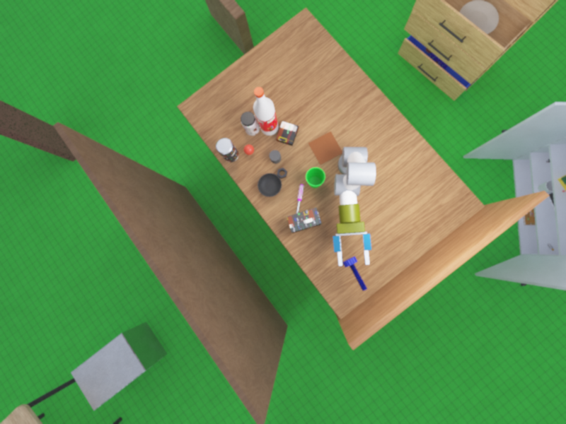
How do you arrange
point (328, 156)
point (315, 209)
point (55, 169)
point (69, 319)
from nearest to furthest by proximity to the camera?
point (315, 209), point (328, 156), point (69, 319), point (55, 169)

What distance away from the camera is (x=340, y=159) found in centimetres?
124.2

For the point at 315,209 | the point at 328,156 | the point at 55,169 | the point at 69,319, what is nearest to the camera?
the point at 315,209

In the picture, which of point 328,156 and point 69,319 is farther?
point 69,319

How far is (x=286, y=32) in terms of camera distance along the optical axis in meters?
1.36

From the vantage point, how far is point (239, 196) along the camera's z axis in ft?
6.95

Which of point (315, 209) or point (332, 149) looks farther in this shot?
point (332, 149)

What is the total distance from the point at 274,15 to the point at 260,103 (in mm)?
1597

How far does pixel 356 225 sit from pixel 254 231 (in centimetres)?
111.3

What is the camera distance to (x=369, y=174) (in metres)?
0.97

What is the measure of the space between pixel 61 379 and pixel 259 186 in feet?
6.63

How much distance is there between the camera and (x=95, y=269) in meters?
2.13

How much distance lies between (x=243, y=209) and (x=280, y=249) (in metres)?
0.37

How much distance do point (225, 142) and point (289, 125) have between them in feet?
0.92

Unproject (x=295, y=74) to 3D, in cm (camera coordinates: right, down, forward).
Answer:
(5.4, -59.8, 133.6)

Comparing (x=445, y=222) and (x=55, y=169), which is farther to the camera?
(x=55, y=169)

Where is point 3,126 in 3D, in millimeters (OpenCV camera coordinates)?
(-1553, -478, 1711)

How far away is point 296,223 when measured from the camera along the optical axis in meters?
1.18

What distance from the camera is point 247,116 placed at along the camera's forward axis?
47.66 inches

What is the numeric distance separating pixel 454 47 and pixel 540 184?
3.117ft

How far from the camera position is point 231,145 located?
1.19 metres

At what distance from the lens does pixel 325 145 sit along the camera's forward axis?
1.29m

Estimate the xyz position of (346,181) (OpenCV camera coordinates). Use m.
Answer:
(0.214, -0.102, 1.039)
